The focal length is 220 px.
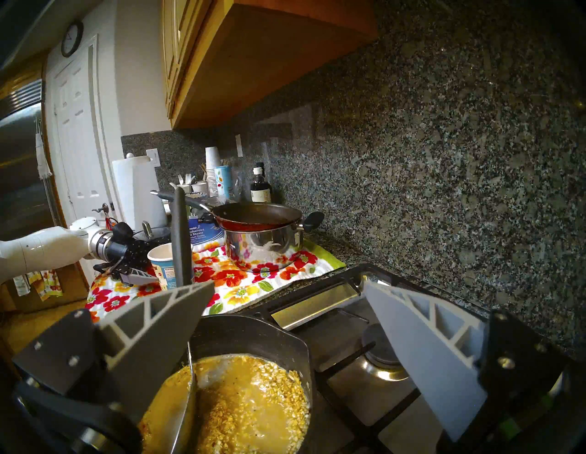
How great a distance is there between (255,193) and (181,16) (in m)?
0.542

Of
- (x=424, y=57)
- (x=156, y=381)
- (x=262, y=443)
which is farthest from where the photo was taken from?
(x=424, y=57)

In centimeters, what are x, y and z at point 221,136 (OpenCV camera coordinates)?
(-43.1, -56.3, 138.1)

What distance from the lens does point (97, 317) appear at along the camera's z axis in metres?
0.360

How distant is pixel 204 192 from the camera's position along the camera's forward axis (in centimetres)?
131.0

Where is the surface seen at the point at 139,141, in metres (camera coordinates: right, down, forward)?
(-0.926, -0.512, 1.264)

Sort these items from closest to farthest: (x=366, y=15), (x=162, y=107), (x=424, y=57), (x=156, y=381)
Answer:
(x=156, y=381)
(x=424, y=57)
(x=366, y=15)
(x=162, y=107)

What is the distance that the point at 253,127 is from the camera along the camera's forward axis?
942 millimetres

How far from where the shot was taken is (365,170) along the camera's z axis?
477mm

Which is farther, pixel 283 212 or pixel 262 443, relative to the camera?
pixel 283 212

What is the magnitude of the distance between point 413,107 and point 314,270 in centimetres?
36.3

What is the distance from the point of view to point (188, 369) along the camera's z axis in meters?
0.188

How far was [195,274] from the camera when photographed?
0.504 m

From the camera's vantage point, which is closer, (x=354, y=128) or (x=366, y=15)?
(x=366, y=15)

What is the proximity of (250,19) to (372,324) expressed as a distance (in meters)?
0.478

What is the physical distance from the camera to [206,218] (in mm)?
643

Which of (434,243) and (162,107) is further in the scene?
(162,107)

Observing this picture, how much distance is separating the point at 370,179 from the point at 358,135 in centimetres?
9.9

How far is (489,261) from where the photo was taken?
0.297m

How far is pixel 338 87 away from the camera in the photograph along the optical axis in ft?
1.587

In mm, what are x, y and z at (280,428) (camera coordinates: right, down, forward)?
(-6, 145, 137)

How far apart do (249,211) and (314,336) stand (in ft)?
1.280

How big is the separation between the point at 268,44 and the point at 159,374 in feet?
1.639
